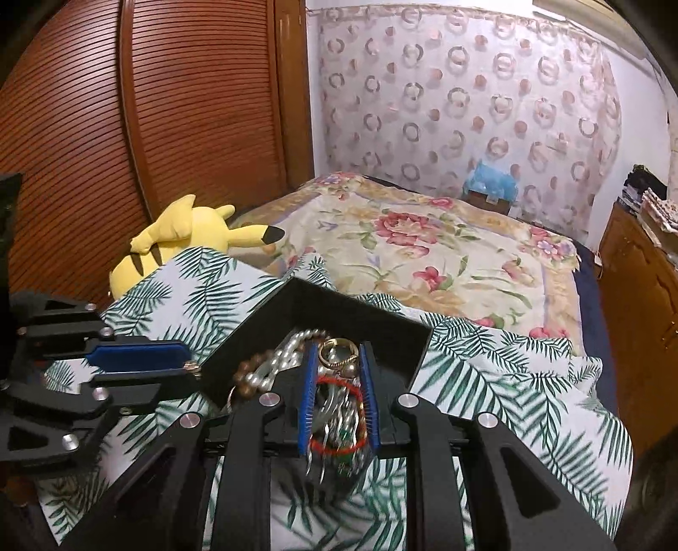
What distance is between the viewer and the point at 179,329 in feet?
0.85

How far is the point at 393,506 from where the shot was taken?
5.07 inches

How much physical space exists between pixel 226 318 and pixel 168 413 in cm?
12.5

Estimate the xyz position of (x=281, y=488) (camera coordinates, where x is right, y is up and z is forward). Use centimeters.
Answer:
(-4.0, -14.5, 14.3)

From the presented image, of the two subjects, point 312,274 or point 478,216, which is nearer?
point 312,274

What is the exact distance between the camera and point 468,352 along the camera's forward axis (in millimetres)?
500

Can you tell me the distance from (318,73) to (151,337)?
230.0 centimetres

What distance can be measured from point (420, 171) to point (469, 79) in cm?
83.1

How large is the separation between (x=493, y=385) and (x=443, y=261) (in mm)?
679

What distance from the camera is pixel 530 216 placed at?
143.3cm

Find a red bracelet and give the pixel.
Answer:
(332, 380)

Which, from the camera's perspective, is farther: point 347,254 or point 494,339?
point 347,254

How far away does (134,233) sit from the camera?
2.386ft

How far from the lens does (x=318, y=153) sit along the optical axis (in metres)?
2.17

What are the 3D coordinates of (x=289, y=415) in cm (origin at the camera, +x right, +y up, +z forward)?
(-1.5, -4.2, 7.6)

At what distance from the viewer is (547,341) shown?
0.42 m

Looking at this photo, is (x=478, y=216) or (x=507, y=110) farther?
(x=507, y=110)

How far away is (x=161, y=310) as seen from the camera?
0.940 feet
